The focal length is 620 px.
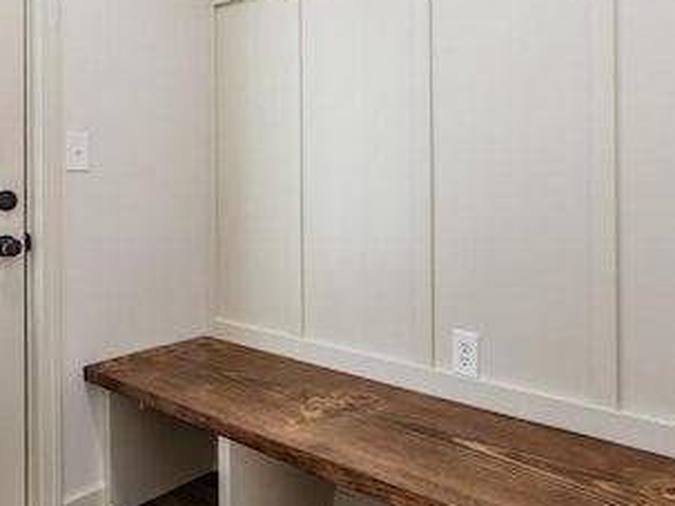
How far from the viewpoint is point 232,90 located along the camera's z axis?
7.39 ft

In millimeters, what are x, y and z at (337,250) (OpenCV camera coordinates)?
(-1, -15, 2015)

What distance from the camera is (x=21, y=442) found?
1.97 metres

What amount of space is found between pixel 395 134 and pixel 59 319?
3.88 ft

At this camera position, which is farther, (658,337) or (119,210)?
(119,210)

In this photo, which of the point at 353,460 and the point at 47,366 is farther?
the point at 47,366

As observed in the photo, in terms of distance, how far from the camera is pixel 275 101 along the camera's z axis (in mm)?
2118

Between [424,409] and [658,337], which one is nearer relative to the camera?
[658,337]

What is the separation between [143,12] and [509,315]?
156 centimetres

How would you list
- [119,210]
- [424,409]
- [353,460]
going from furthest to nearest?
[119,210]
[424,409]
[353,460]

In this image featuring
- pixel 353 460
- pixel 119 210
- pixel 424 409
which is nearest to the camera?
pixel 353 460

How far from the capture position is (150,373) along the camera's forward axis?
6.54ft

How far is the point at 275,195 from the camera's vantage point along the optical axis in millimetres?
2166

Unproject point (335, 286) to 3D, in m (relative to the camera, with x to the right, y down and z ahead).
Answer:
(-0.01, 0.10, 2.03)

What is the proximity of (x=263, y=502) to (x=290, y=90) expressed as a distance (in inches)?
50.2

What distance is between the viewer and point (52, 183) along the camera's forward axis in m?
1.88

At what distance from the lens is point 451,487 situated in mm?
1320

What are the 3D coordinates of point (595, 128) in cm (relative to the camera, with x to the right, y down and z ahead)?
(61, -30, 146)

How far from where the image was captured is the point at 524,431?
158cm

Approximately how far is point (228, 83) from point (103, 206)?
0.64 metres

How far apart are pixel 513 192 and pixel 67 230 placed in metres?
1.34

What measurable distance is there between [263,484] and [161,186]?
1.06 m

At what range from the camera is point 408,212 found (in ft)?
6.02
